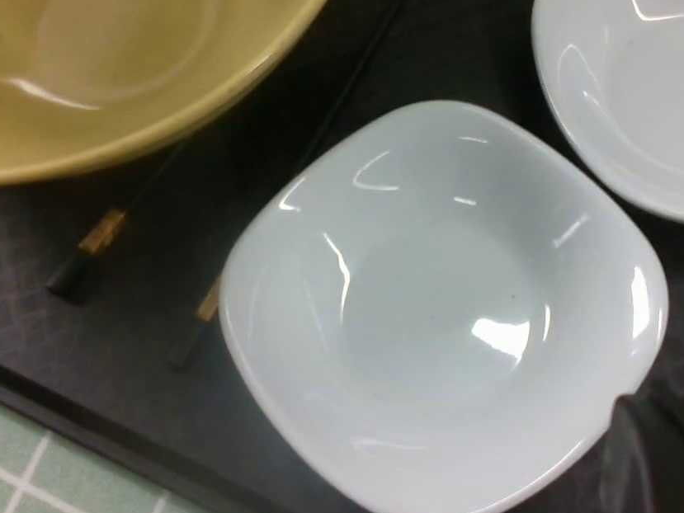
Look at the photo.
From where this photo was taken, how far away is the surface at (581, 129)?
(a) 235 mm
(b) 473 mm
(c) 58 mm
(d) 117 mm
a

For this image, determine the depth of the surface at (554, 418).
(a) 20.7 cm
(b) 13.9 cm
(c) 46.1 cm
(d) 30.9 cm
a

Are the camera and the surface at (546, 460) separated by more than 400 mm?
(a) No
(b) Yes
a

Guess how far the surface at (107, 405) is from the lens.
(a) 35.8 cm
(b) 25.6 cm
b

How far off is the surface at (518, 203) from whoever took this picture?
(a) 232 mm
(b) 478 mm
a

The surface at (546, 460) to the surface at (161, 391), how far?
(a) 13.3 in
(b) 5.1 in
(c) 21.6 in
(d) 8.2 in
b

